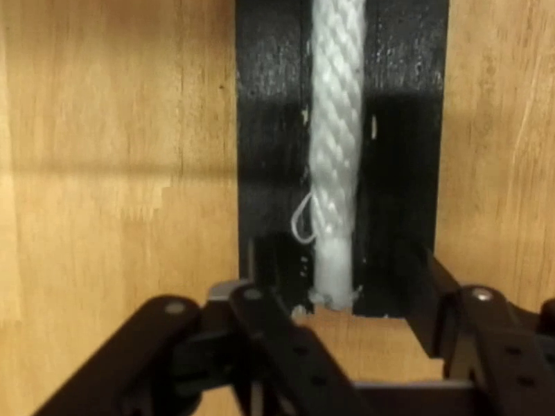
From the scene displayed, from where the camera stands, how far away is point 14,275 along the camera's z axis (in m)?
0.254

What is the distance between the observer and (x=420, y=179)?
0.570 ft

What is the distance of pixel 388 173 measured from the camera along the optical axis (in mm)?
174

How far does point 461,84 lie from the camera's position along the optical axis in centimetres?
21.9

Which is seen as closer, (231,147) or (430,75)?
(430,75)

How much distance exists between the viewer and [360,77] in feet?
0.548

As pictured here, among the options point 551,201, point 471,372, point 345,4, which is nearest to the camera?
point 471,372

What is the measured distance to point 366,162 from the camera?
17.3cm

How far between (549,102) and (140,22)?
7.02 inches

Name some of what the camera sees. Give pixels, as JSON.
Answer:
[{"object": "rope", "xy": [337, 104]}]

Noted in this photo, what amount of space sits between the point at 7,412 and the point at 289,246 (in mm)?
203

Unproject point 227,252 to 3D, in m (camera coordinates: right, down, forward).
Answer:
(-0.024, 0.021, 0.242)

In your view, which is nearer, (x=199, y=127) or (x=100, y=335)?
(x=199, y=127)

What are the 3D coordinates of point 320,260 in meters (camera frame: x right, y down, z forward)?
(0.015, 0.018, 0.179)

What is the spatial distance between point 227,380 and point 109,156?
0.498 ft

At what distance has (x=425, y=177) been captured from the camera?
174 mm

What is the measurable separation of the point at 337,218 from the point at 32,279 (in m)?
0.170

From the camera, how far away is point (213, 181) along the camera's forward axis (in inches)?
9.30
